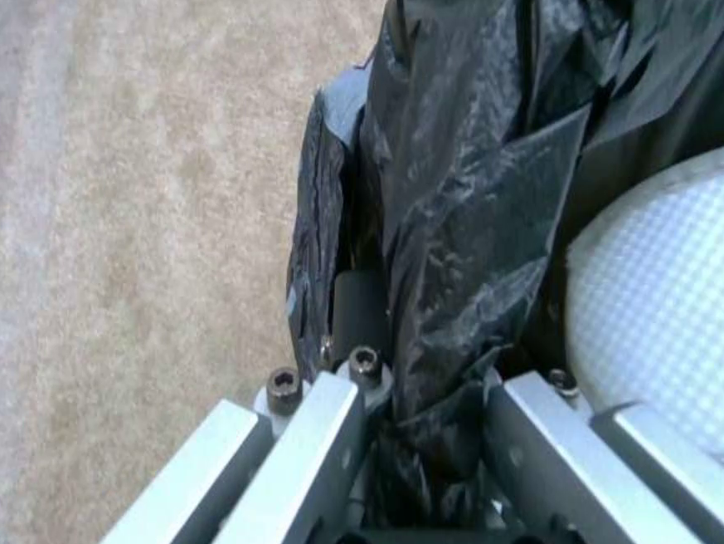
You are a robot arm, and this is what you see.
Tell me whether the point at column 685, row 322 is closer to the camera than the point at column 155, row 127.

yes

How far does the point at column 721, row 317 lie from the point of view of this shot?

about 0.133 m

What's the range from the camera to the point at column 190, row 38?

about 0.688 m

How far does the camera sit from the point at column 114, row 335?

about 0.443 m

